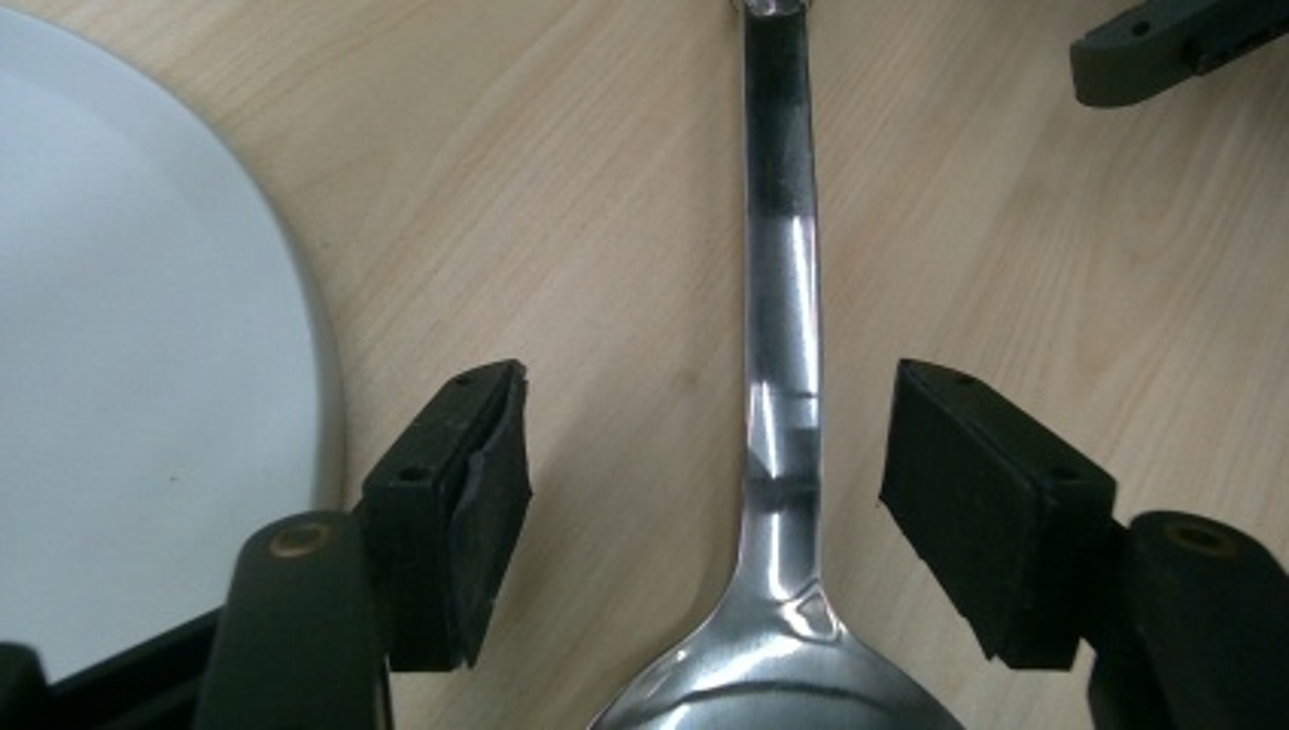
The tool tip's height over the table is 3.2 centimeters.
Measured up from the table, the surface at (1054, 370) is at 0.0 centimeters.
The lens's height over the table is 14.1 centimeters.
